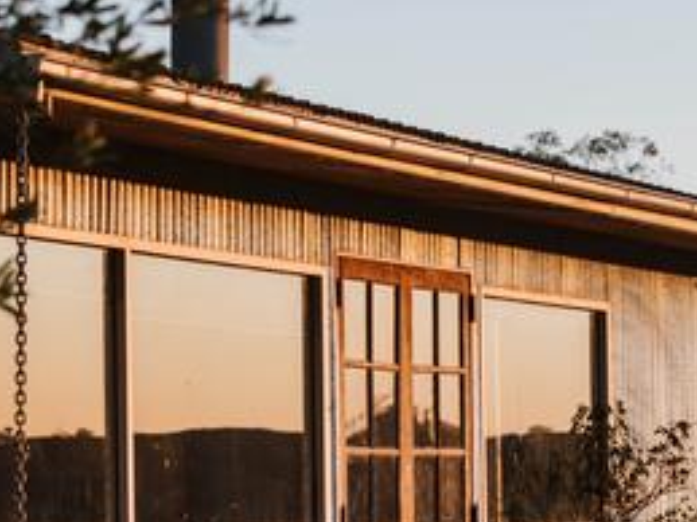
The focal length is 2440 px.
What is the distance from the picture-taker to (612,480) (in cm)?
1295

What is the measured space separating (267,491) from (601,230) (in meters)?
3.11

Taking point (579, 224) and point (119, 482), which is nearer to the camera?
point (119, 482)

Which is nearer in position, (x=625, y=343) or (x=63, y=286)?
(x=63, y=286)

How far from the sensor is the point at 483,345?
1215 cm

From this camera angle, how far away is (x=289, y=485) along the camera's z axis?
418 inches

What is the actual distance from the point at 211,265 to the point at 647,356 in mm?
4019

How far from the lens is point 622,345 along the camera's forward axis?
13238 mm

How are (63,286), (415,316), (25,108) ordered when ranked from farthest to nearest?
(415,316), (63,286), (25,108)

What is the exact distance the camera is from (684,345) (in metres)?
13.8

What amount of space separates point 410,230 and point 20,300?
4.28m

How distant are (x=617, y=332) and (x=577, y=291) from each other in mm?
472

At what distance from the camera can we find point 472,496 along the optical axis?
11969 millimetres

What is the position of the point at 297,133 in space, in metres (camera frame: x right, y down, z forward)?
(-0.20, -0.49, 9.51)

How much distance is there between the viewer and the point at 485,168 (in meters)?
10.7

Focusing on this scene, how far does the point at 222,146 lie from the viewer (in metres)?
9.51

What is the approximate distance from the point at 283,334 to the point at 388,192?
3.22ft

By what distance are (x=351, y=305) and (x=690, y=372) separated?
3443 mm

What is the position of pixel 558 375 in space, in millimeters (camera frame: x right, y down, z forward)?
(1101, 600, 12784)

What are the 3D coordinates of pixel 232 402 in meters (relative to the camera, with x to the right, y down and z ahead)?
(-0.49, 0.59, 10.28)

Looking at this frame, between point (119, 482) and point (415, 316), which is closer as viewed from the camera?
point (119, 482)

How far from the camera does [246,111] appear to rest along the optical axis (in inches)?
359

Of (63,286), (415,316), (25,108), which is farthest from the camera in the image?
(415,316)
